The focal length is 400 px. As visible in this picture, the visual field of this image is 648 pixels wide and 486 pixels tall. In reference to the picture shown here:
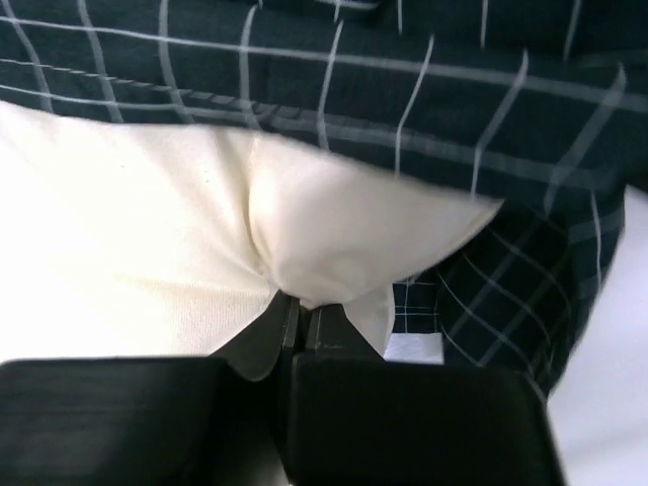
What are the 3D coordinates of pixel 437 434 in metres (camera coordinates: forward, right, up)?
(0.030, 0.009, -0.014)

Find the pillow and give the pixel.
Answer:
(153, 224)

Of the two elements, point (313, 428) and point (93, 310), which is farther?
point (93, 310)

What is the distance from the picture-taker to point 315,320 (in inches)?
4.06

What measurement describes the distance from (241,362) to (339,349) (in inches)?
0.82

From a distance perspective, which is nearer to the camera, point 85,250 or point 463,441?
point 463,441

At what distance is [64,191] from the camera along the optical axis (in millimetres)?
176

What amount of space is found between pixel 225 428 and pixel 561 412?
23.8cm

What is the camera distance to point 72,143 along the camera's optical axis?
17.1 centimetres

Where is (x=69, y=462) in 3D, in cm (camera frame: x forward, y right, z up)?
(2.9, -1.9, -1.6)

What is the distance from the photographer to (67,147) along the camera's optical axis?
17.2 cm

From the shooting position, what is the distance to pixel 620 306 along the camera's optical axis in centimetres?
20.3

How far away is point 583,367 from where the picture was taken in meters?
0.212

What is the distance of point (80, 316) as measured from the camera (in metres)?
0.185

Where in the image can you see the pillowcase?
(425, 91)

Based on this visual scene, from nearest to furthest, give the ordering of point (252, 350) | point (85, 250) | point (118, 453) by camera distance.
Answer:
point (118, 453) < point (252, 350) < point (85, 250)

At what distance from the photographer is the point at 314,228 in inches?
5.40

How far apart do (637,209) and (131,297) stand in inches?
9.65
